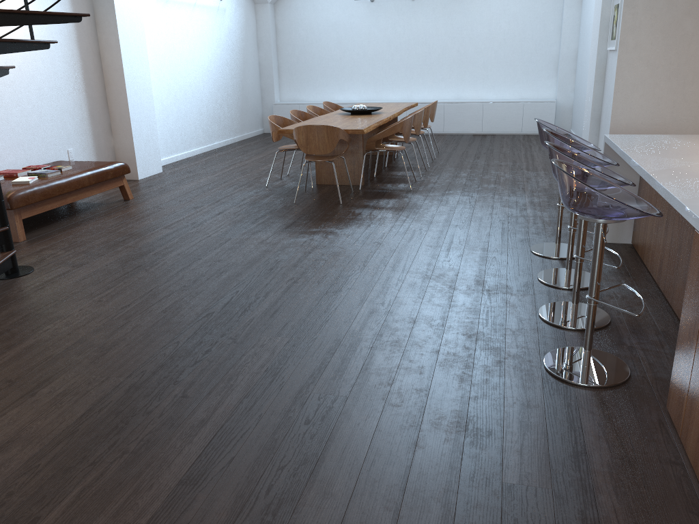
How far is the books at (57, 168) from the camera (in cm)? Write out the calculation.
Edge pixels: (42, 168), (72, 167)
Real size ≈ 31.0 cm
Size in pixels = √((72 - 42)² + (168 - 167)²) = 30 px
Focal length ≈ 610 px
Distance from the camera = focal length · real size / size in pixels = 610 · 31.0 / 30 = 630.3 cm
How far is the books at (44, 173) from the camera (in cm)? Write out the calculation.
Edge pixels: (27, 174), (61, 172)
Real size ≈ 33.5 cm
Size in pixels = √((61 - 27)² + (174 - 172)²) = 34 px
Distance from the camera = focal length · real size / size in pixels = 610 · 33.5 / 34 = 601.0 cm
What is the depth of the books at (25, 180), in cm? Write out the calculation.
Edge pixels: (11, 181), (38, 179)
Real size ≈ 24.7 cm
Size in pixels = √((38 - 11)² + (181 - 179)²) = 27 px
Distance from the camera = focal length · real size / size in pixels = 610 · 24.7 / 27 = 558.0 cm
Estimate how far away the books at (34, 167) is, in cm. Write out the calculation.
Edge pixels: (22, 168), (49, 166)
Real size ≈ 27.9 cm
Size in pixels = √((49 - 22)² + (168 - 166)²) = 27 px
Distance from the camera = focal length · real size / size in pixels = 610 · 27.9 / 27 = 630.3 cm
